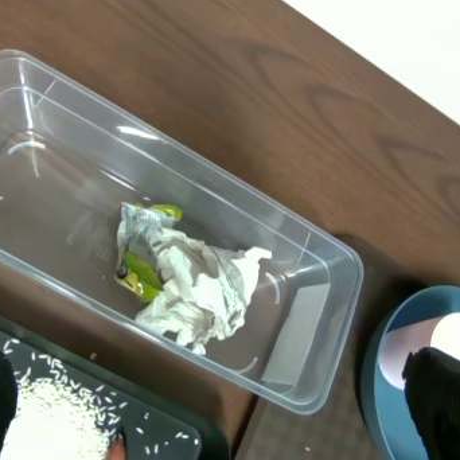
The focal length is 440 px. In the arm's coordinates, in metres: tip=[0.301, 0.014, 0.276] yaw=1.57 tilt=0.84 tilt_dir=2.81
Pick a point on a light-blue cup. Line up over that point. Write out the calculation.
Light-blue cup: pixel (439, 300)
Going straight down, the gripper lands at: (82, 365)
Gap right in the image ~ 0.340 m
Gap up in the image ~ 0.066 m
Image right, in the arm's axes = (cos(yaw), sin(yaw)) = (cos(1.57), sin(1.57)) = (0.001, 1.000)
Image up, in the arm's axes = (-sin(yaw), cos(yaw)) = (-1.000, 0.001)
Move = gap right * image right + gap up * image up = 0.340 * (0.001, 1.000) + 0.066 * (-1.000, 0.001) = (-0.066, 0.340) m
Goal = tip + move = (0.301, 0.014) + (-0.066, 0.340) = (0.235, 0.354) m
Distance to move = sqrt((-0.066)**2 + 0.340**2) = 0.346 m
Lined up already (within 0.02 m)? 0.346 >= 0.02, so no
